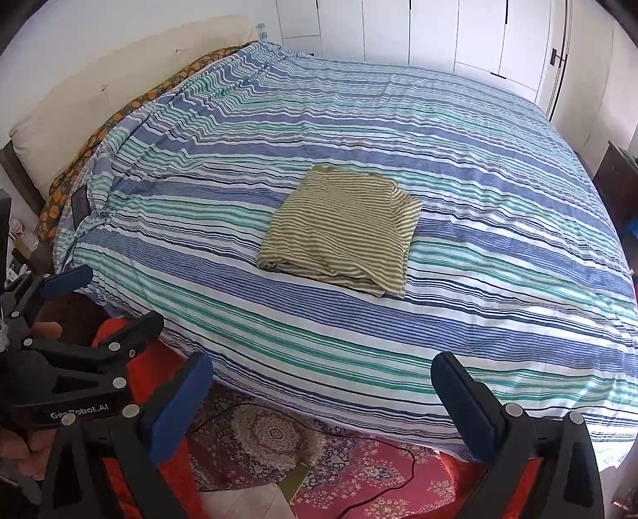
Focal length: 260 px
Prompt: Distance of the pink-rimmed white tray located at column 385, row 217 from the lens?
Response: I can't spot any pink-rimmed white tray.

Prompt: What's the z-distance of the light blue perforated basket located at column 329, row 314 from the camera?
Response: I'd need a view that shows the light blue perforated basket, and this one doesn't.

